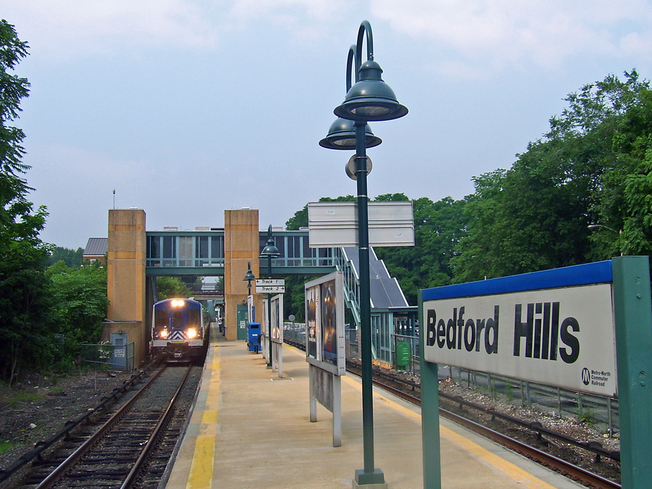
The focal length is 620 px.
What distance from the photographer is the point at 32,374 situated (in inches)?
833

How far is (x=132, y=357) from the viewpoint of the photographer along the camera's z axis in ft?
96.1

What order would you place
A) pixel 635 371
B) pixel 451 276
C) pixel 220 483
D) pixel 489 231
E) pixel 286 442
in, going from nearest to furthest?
pixel 635 371
pixel 220 483
pixel 286 442
pixel 489 231
pixel 451 276

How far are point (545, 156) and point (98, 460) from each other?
34.5 metres

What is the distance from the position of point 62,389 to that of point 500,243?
94.5 ft

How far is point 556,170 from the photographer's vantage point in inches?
1509

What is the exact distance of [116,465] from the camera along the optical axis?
32.3ft

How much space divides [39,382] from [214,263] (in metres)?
30.4

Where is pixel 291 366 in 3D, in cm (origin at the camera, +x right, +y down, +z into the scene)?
(-126, 440, 2260)

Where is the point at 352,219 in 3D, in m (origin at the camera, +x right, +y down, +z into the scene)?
(0.29, -0.28, 6.96)

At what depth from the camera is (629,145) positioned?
30.4 m

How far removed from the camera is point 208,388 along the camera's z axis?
1608 cm

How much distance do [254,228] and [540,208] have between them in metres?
22.1

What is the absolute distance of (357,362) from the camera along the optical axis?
966 inches

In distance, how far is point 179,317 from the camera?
3065 cm

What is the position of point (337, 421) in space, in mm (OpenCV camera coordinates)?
(162, 2430, 8562)

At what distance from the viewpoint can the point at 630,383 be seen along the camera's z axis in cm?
288

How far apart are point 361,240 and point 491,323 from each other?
109 inches

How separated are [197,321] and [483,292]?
91.4ft

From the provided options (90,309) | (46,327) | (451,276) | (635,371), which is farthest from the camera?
(451,276)

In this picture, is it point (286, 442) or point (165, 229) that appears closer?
point (286, 442)

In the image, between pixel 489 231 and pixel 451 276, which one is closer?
pixel 489 231

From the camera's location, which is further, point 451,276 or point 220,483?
point 451,276
